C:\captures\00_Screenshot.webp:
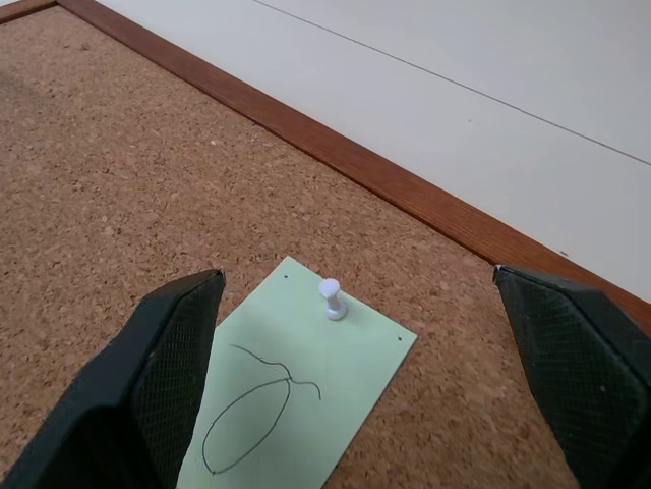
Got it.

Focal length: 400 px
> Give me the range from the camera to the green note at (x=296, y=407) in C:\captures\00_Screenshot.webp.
about 110 millimeters
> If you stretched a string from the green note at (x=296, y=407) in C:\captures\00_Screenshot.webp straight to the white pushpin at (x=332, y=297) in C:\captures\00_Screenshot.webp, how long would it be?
about 33 millimeters
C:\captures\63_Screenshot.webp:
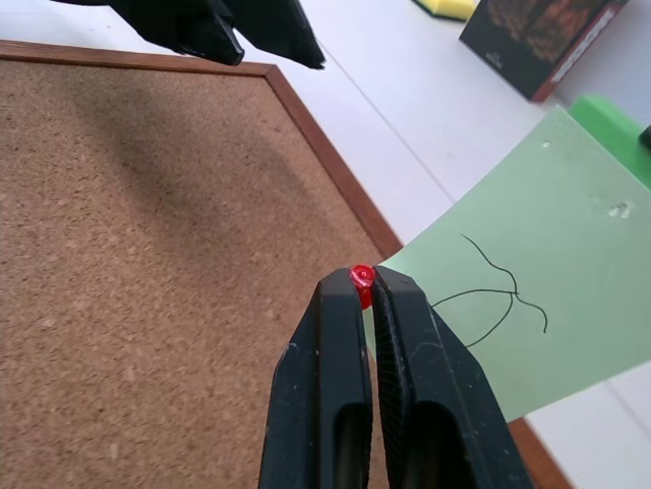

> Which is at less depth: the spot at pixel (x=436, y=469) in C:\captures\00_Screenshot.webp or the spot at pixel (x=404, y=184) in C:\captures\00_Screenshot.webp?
the spot at pixel (x=436, y=469) in C:\captures\00_Screenshot.webp
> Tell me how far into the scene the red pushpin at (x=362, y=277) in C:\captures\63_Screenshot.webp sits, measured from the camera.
about 93 millimeters
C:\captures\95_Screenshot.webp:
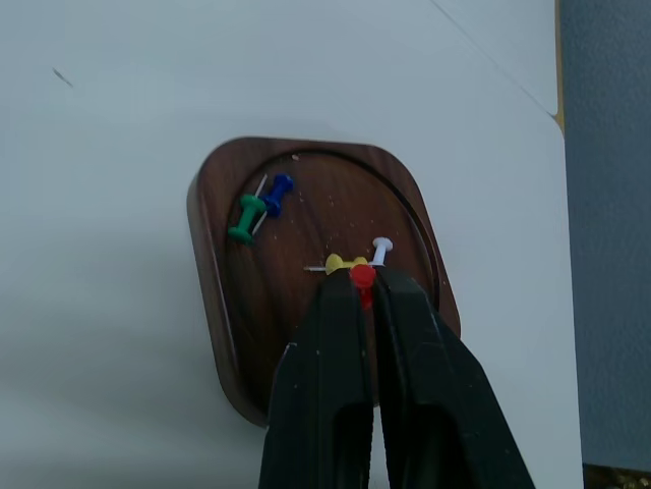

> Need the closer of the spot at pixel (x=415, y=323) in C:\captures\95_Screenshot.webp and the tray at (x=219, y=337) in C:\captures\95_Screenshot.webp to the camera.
the spot at pixel (x=415, y=323) in C:\captures\95_Screenshot.webp
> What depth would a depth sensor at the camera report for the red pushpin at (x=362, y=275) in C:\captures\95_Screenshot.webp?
about 93 millimeters
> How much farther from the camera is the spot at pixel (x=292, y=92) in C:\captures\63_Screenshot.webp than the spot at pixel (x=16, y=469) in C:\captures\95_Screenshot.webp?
229 millimeters
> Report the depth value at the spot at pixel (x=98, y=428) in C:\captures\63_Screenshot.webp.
about 131 millimeters
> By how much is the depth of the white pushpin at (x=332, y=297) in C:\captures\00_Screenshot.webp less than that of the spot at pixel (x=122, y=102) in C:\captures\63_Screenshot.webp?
123 millimeters
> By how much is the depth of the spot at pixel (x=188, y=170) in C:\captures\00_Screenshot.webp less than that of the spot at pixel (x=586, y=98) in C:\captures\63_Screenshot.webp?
323 millimeters
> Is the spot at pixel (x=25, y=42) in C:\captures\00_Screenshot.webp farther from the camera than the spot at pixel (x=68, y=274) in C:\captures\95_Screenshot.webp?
yes
